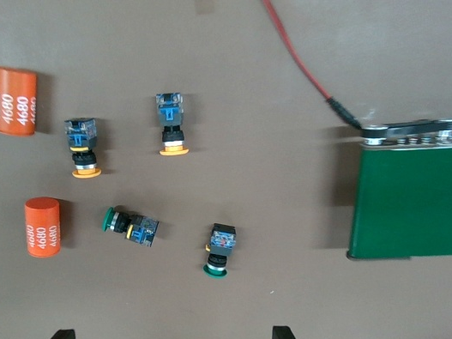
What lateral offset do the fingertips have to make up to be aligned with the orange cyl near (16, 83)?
0.213 m to the left, more or less.

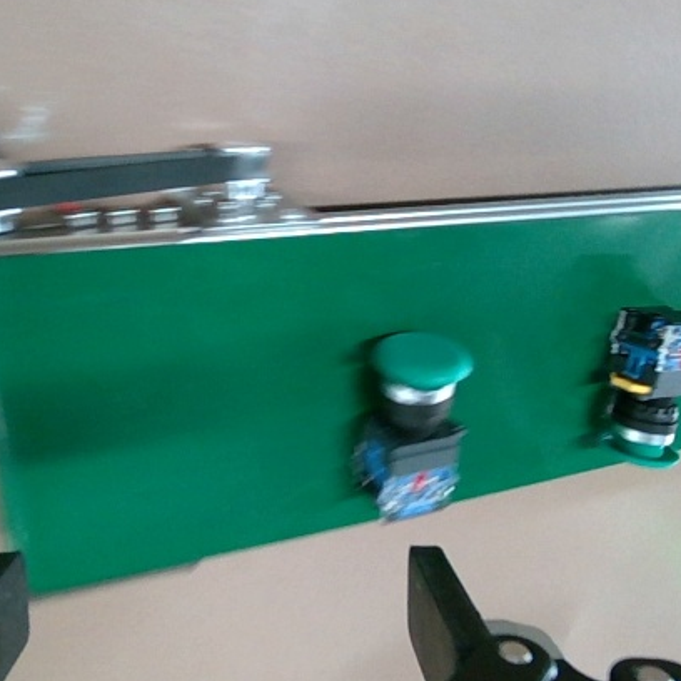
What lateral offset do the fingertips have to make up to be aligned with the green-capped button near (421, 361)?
0.078 m to the right, more or less.

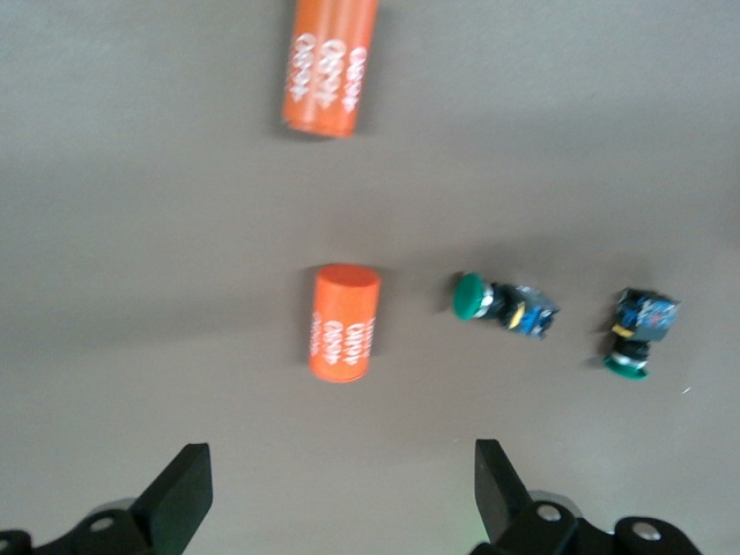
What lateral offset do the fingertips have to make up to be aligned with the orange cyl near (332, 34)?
0.013 m to the left, more or less.

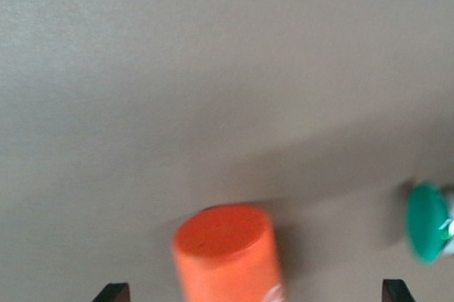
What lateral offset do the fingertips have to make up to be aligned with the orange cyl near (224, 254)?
0.016 m to the left, more or less.

